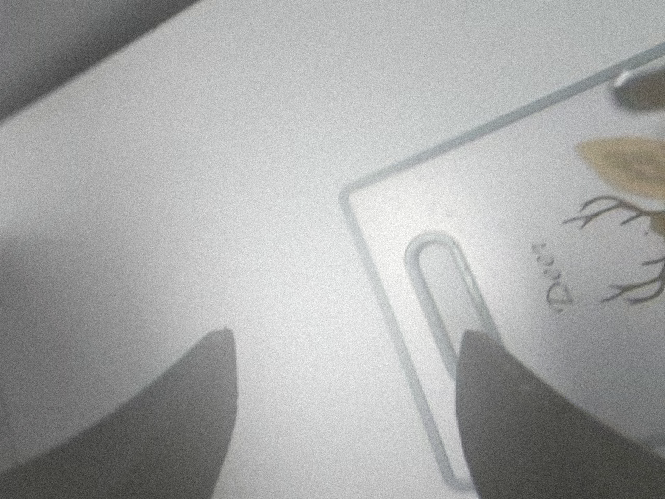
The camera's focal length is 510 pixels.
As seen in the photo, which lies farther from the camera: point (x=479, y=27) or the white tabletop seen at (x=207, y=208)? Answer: The white tabletop seen at (x=207, y=208) is farther.
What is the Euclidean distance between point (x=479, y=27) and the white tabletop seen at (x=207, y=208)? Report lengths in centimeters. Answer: Looks like 24.8 centimetres.
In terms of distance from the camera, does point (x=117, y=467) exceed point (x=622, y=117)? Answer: Nope.
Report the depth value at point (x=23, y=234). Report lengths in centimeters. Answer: I'd say 48.3 centimetres.
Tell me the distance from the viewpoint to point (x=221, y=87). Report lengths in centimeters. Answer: 43.2 centimetres from the camera.
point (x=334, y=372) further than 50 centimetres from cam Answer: Nope.
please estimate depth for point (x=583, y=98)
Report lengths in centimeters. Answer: Estimated at 33.1 centimetres.
